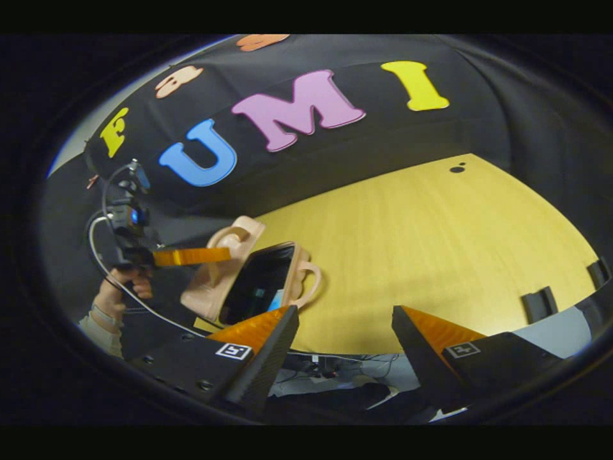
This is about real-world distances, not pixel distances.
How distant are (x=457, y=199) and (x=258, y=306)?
662 millimetres

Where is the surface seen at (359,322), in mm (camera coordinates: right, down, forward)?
(97, 203, 323)

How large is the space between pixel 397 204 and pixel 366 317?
0.393 m

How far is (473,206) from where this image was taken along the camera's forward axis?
360 mm

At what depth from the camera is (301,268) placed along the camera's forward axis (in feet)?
1.569

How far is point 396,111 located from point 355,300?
0.719 metres

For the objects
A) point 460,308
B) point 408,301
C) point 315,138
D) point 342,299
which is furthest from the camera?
point 315,138

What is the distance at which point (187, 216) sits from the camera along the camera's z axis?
737mm

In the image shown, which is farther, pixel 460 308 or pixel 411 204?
pixel 411 204

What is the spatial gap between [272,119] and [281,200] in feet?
1.453

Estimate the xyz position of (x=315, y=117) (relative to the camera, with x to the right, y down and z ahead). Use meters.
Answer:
(0.008, -0.462, 0.578)

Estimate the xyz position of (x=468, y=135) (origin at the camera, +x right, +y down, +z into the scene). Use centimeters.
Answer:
(65.8, -50.7, 48.2)

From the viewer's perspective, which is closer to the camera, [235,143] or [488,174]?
[488,174]

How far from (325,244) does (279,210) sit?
1.466ft

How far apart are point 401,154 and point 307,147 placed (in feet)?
1.246

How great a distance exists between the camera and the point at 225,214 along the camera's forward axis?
2.726 feet

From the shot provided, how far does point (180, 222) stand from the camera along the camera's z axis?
2.382ft

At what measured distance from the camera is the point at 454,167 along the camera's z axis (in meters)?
0.533

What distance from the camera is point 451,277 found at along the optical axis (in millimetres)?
277

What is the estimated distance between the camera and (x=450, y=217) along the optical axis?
0.386 m

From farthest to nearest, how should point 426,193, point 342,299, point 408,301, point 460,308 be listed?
point 426,193, point 342,299, point 408,301, point 460,308

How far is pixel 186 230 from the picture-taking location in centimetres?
75.7

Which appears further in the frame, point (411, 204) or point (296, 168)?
point (296, 168)
